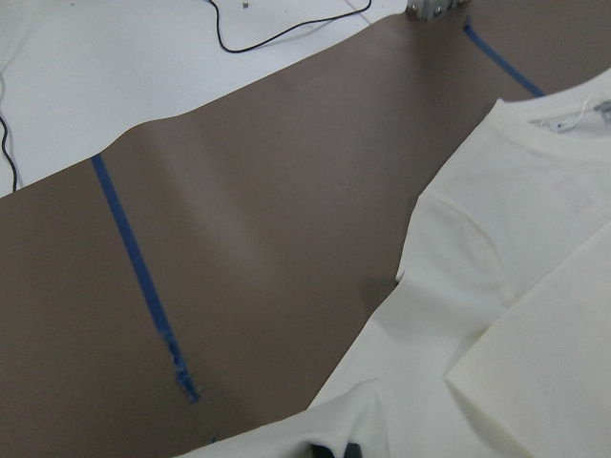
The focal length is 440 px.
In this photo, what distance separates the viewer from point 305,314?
33.9 centimetres

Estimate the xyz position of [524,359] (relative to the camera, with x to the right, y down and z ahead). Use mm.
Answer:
(151, 89, 307)

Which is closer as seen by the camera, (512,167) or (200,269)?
(200,269)

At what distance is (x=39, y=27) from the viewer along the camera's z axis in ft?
2.33

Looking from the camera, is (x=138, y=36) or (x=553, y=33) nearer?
(x=553, y=33)

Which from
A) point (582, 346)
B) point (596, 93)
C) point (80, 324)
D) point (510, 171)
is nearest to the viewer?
point (582, 346)

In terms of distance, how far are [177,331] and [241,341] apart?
5.1 centimetres

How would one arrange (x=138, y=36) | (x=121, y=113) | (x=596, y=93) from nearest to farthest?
(x=596, y=93)
(x=121, y=113)
(x=138, y=36)

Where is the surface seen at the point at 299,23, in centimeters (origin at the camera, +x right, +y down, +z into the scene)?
(-1.0, -31.6, 67.3)

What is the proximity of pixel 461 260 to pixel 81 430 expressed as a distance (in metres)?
0.30

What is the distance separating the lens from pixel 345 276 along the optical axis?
1.156ft

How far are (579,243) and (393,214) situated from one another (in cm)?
14.6

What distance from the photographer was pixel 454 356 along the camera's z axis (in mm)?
316

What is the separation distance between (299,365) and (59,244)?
23.3 cm

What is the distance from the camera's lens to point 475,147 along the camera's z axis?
403mm

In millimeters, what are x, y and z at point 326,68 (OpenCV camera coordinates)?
(22, -172, 468)

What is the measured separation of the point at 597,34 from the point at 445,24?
15.7cm

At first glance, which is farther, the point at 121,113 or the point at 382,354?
the point at 121,113

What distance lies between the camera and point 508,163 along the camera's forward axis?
0.39 metres

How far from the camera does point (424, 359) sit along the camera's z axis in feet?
1.04

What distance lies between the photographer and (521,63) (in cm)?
45.2

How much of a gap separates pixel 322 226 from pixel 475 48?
0.27 meters

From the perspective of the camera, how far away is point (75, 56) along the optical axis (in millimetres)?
668
